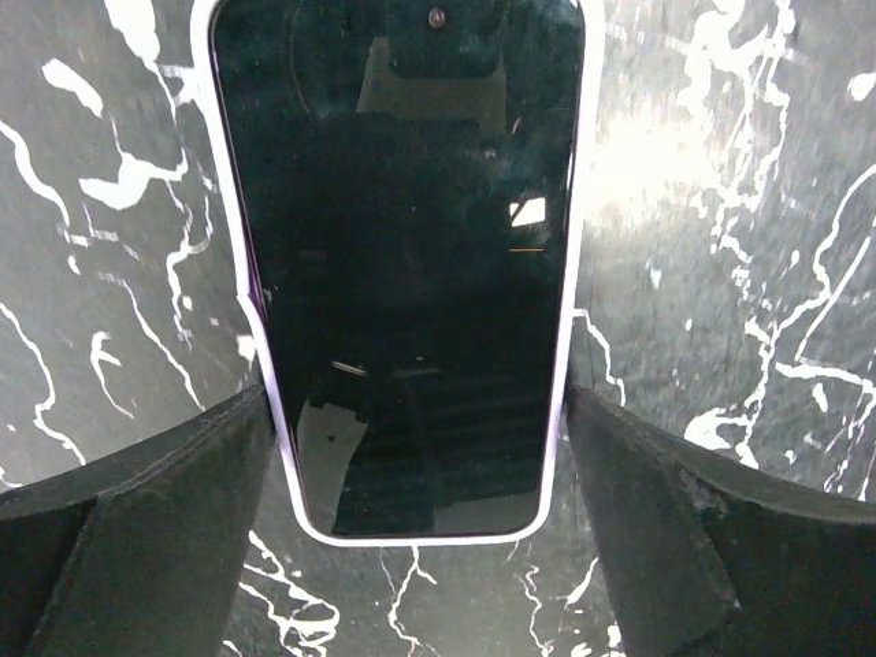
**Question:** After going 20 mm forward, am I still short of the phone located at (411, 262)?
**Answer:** no

